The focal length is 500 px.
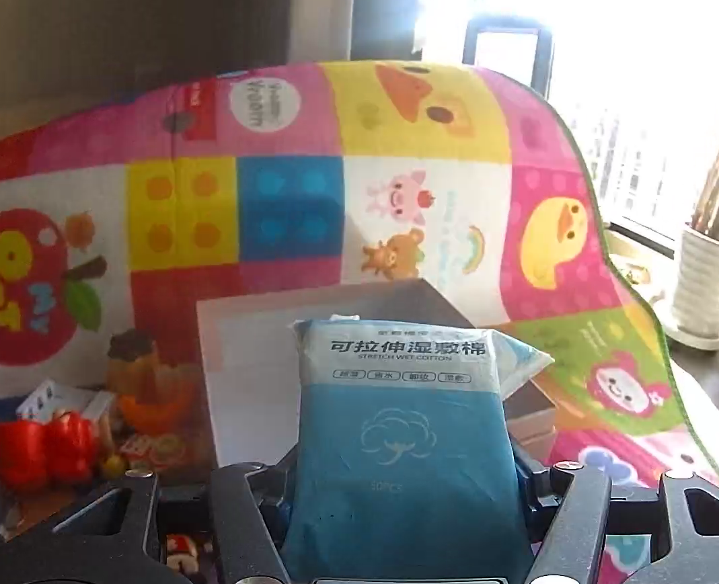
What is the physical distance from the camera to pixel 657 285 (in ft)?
5.775

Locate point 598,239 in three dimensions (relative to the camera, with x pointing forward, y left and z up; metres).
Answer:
(0.631, -0.325, 0.076)

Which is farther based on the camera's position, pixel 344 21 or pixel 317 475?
pixel 344 21

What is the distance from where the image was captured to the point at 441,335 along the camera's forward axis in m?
0.140

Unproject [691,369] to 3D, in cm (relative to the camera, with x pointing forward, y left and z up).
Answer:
(141.9, -111.9, -25.0)

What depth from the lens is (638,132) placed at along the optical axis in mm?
1980

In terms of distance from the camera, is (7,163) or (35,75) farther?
(35,75)

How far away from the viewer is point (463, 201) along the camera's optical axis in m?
0.522

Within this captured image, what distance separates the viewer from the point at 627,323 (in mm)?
606

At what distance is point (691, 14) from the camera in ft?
5.040

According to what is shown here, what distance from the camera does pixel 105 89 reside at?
1020 millimetres

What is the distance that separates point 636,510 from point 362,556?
0.199 ft

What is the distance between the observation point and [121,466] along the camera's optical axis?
0.931 ft

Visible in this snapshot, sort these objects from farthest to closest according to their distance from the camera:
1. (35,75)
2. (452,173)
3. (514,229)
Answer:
1. (35,75)
2. (514,229)
3. (452,173)

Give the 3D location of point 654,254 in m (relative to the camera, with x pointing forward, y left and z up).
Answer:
(1.926, -1.279, 0.182)

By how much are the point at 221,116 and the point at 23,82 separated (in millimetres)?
885

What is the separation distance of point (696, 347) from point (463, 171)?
4.862 ft

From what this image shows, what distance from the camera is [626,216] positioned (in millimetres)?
2176

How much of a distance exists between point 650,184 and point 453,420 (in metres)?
2.314

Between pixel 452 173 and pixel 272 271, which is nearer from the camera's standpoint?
pixel 272 271

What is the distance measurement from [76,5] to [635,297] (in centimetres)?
129.0

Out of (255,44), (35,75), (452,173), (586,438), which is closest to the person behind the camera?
(586,438)

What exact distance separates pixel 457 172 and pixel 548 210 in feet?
0.471
